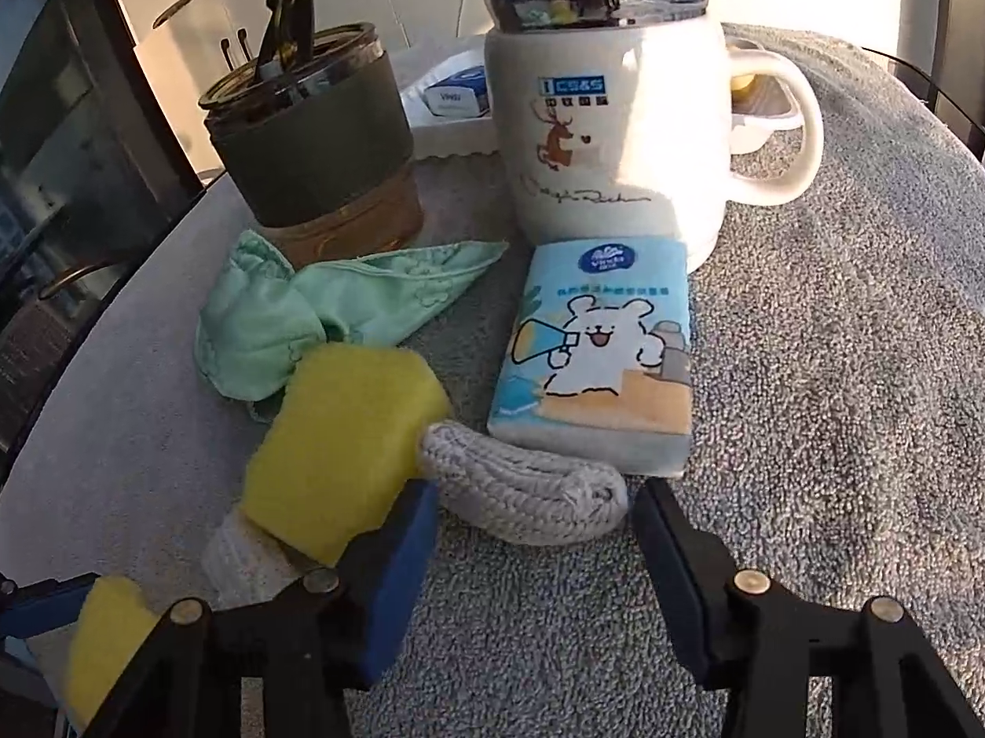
From this photo, how wide is the rolled grey woven cloth?
Close to 2.4 cm.
Need depth of the rolled grey woven cloth from the camera.
11.0 cm, roughly.
How long is the rolled grey woven cloth in actual size?
I'd put the rolled grey woven cloth at 5.3 cm.
